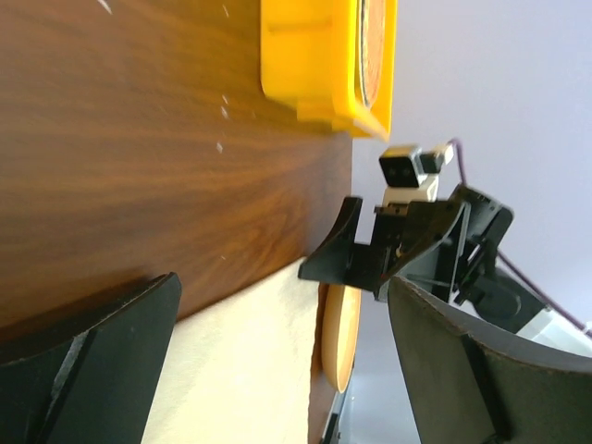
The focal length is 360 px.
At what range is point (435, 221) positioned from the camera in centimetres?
32.3

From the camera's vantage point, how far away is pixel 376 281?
374 millimetres

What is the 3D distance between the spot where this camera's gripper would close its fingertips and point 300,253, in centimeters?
20.0

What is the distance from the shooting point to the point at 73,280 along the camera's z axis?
0.112 meters

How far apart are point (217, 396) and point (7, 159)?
6.37 inches

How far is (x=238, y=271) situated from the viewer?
0.727 feet

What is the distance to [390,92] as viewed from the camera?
53.5cm

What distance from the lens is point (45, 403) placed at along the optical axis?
0.071 m

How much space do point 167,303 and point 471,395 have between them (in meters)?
0.106

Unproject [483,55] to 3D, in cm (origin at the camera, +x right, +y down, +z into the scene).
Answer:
(28.4, -26.7, 56.0)

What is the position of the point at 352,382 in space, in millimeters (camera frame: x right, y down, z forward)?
(112, 348, 792)

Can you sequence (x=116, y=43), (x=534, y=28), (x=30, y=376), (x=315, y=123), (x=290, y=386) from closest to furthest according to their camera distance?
(x=30, y=376) → (x=116, y=43) → (x=290, y=386) → (x=315, y=123) → (x=534, y=28)

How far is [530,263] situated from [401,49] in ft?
1.395

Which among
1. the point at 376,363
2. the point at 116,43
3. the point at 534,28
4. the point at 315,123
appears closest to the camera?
the point at 116,43

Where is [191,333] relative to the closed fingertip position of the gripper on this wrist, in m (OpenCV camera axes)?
(-0.045, 0.028, 0.025)

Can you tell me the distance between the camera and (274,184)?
0.269 meters

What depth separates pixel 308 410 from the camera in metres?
0.411

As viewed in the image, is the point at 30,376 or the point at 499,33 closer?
the point at 30,376

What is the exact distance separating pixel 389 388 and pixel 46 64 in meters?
0.821

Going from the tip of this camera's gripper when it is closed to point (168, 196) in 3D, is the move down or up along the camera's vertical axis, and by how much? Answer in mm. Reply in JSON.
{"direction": "up", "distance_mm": 37}

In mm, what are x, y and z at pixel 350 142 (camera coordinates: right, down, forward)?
(79, -135, 592)

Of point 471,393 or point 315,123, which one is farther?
point 315,123

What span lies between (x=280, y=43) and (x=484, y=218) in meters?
0.295

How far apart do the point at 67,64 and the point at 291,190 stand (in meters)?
0.214

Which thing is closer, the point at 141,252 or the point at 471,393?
the point at 471,393

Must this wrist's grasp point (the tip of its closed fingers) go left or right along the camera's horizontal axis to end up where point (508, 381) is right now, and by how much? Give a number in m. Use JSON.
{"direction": "right", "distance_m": 0.045}

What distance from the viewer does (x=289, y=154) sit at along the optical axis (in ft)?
0.976
